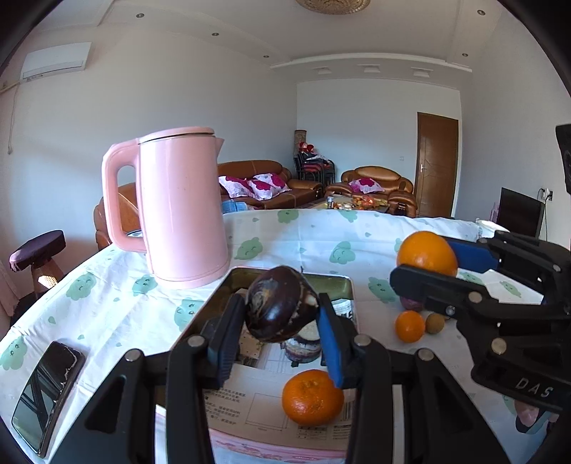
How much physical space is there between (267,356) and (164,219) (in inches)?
8.65

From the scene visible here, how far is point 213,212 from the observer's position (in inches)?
12.23

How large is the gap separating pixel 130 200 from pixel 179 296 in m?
1.10

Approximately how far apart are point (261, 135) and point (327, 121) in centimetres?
157.2

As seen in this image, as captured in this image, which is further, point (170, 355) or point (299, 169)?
point (299, 169)

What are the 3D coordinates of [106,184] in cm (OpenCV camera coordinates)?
(-23.8, -8.2, 22.3)

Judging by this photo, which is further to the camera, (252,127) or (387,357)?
(252,127)

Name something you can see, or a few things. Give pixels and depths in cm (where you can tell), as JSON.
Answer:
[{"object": "small tan fruit", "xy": [435, 323], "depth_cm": 19.7}, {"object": "small mandarin", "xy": [409, 325], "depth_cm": 19.1}, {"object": "black phone", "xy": [50, 389]}, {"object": "tall pink kettle", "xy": [182, 207], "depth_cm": 27.5}, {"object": "pink-sided tin box", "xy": [343, 286], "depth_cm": 25.0}, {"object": "purple fruit", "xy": [410, 303]}]

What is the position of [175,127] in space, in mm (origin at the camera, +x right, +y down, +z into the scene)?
(-1268, -1424, 2164)

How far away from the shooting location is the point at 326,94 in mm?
3779

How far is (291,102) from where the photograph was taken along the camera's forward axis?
4014mm

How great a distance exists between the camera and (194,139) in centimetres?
24.9

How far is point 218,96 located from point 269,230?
310.1 centimetres

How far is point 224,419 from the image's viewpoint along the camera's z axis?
0.13 metres

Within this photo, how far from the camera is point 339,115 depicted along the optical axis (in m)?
3.82

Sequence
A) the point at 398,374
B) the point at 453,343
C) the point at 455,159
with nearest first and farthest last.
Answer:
the point at 398,374
the point at 453,343
the point at 455,159

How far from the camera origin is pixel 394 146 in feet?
11.50

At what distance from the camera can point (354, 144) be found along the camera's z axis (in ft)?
12.77
